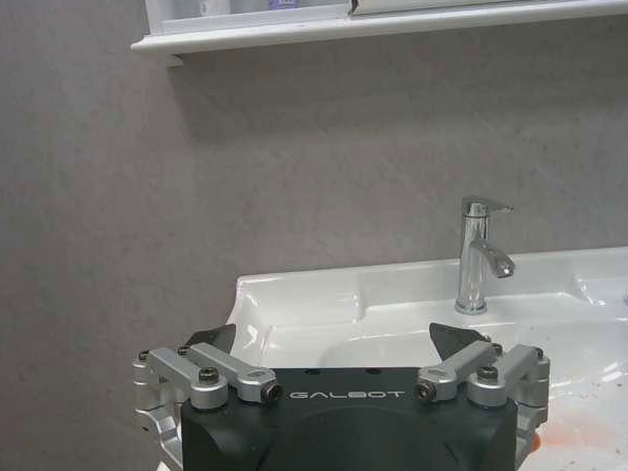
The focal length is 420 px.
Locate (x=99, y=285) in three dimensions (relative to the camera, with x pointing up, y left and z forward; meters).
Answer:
(-0.092, 0.395, 0.760)

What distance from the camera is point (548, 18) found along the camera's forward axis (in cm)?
55.2

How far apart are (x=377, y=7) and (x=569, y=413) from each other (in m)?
0.620

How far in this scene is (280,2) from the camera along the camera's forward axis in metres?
0.570

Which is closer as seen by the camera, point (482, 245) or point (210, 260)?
point (482, 245)

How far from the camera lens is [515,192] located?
2.336 feet

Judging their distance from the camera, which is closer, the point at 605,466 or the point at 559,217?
the point at 605,466

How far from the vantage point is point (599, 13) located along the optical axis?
547 millimetres

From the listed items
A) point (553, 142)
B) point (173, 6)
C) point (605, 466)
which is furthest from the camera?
point (553, 142)

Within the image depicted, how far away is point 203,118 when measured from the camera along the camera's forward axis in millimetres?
684

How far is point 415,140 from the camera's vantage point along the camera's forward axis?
0.691 metres

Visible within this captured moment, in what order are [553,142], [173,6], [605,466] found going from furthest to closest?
[553,142] > [173,6] > [605,466]

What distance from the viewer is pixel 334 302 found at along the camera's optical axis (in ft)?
2.327

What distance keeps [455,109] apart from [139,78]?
0.516 metres

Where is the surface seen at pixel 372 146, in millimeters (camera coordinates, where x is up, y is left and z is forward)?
(148, -97, 693)

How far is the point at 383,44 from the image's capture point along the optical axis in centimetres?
65.4

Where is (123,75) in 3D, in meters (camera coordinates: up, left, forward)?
(0.259, 0.308, 0.669)

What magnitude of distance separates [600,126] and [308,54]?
0.494 metres

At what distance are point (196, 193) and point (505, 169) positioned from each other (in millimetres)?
527

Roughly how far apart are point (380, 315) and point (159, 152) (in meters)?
0.462

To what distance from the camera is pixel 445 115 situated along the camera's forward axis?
0.681 m

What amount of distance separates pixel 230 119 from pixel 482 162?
0.426m
